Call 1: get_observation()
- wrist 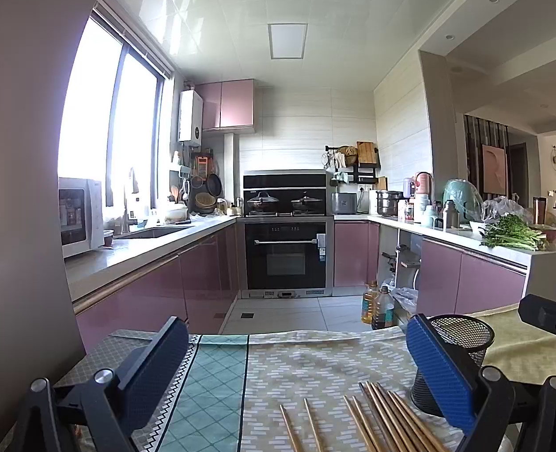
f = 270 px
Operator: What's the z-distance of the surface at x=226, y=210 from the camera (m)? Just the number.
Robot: 2.80
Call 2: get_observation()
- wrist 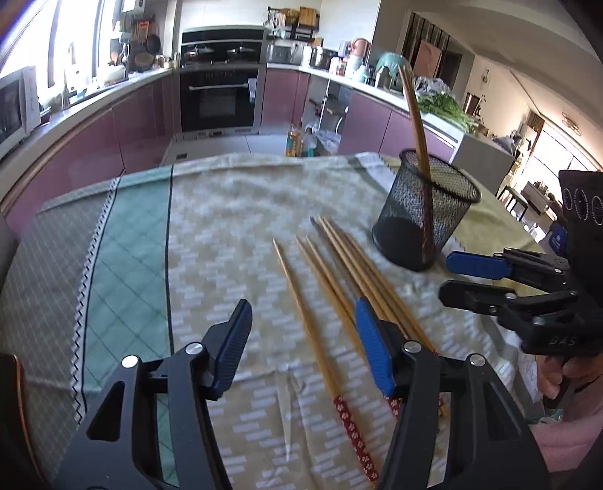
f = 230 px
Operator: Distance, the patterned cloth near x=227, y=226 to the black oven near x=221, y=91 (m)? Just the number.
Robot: 2.23
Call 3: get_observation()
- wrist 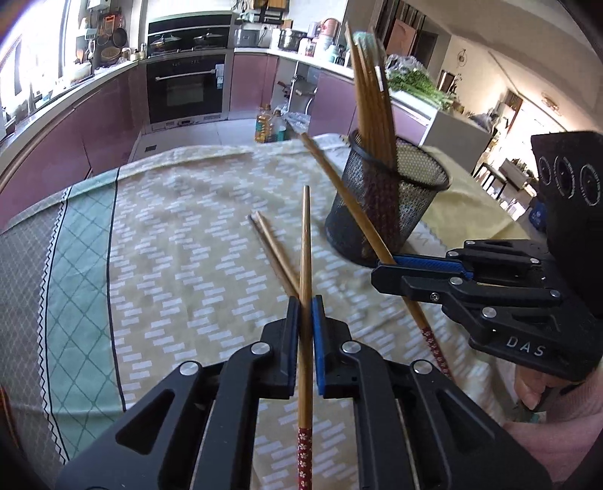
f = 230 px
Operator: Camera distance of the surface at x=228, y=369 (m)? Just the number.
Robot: 0.07
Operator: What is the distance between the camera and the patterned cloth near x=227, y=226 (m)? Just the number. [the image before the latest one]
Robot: 0.22
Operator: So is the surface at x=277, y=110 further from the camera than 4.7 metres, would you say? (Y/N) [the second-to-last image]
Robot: N
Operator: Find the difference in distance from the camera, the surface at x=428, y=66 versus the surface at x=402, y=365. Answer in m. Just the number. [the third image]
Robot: 2.71
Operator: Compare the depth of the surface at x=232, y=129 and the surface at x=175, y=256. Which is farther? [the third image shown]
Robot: surface at x=232, y=129
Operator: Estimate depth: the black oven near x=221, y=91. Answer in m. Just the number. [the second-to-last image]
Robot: 1.77
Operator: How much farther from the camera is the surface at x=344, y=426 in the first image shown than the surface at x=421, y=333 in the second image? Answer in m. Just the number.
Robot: 0.06
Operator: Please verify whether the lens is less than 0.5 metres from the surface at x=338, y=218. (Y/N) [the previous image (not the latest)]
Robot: Y
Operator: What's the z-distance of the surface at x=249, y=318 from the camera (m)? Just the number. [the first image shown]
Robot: 2.15
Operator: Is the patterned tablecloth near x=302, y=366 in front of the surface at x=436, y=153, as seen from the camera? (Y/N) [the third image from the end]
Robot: Y
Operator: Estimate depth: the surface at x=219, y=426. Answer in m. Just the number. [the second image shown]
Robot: 0.10
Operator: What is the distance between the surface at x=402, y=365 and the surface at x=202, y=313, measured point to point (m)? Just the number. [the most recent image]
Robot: 0.13
